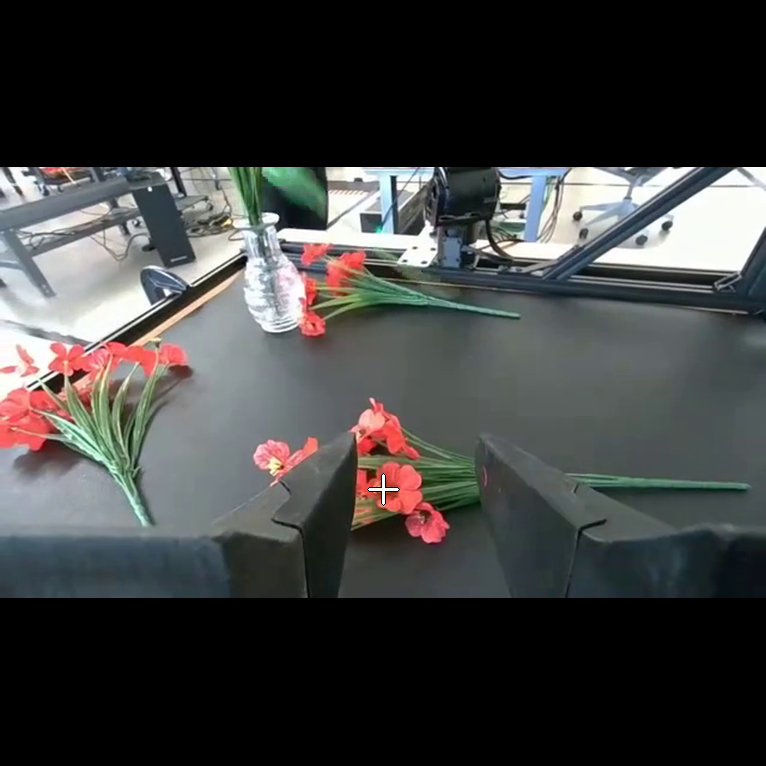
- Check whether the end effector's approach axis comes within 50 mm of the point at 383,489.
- no
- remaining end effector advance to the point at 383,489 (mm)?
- 123 mm
